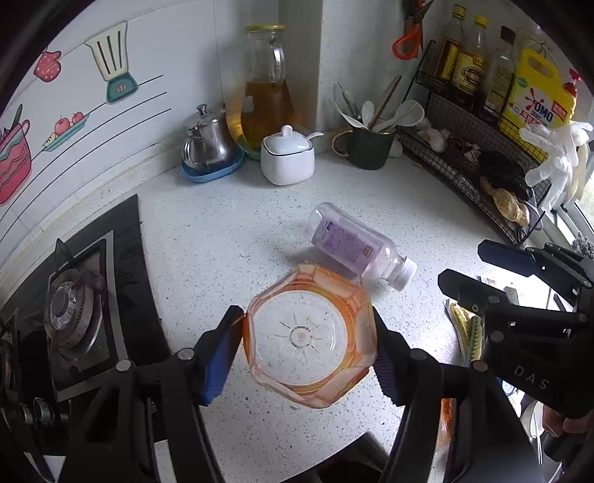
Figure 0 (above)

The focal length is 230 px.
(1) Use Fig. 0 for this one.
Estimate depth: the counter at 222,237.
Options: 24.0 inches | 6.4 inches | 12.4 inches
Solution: 12.4 inches
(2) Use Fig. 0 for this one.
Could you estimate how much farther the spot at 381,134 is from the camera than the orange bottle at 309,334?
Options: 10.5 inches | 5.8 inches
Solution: 10.5 inches
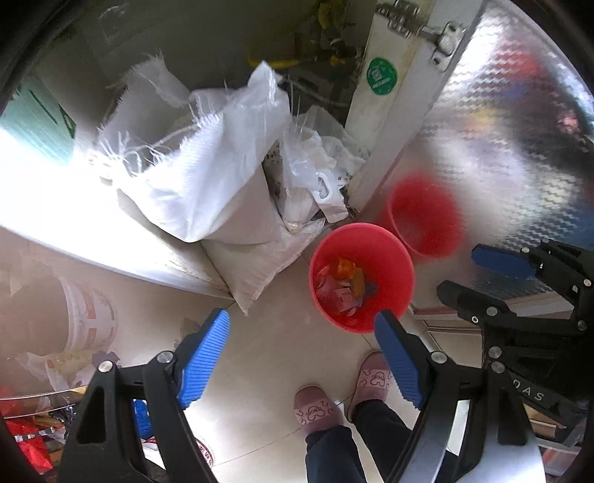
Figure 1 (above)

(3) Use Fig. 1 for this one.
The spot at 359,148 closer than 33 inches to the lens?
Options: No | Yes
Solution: Yes
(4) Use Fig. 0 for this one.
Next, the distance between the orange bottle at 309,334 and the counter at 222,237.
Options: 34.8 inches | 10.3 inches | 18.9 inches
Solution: 10.3 inches
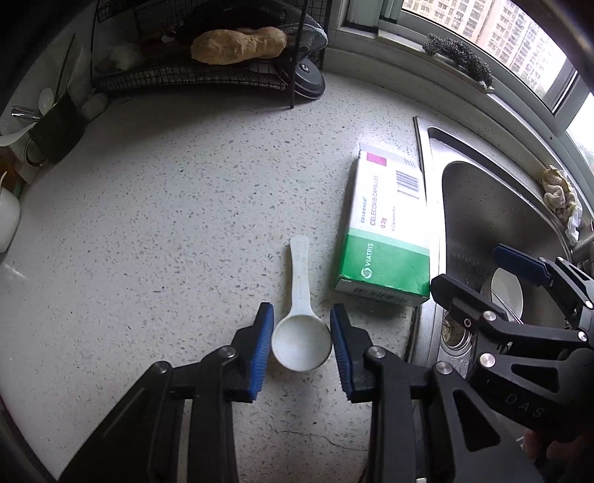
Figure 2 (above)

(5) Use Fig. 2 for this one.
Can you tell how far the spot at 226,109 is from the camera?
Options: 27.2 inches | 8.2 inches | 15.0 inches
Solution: 8.2 inches
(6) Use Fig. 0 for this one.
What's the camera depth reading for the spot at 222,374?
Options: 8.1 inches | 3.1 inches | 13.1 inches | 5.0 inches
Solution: 3.1 inches
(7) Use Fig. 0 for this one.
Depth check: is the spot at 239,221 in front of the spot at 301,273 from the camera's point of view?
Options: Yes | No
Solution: No
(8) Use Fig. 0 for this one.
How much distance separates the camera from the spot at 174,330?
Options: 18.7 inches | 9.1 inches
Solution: 9.1 inches
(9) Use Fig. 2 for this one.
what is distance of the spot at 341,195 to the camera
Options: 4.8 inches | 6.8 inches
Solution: 6.8 inches
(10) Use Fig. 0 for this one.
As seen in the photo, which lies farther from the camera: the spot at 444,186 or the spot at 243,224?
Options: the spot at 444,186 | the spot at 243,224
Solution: the spot at 444,186
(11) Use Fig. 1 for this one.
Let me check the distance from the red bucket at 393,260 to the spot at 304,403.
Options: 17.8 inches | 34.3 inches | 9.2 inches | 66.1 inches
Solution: 17.8 inches
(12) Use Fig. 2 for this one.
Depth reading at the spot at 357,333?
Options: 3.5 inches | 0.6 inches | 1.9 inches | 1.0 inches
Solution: 3.5 inches
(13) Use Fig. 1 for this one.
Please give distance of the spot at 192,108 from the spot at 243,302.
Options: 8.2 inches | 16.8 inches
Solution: 16.8 inches
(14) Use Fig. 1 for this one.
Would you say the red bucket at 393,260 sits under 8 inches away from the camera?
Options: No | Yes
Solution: No
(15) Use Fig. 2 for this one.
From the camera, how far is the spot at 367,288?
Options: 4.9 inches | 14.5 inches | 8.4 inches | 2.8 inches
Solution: 4.9 inches
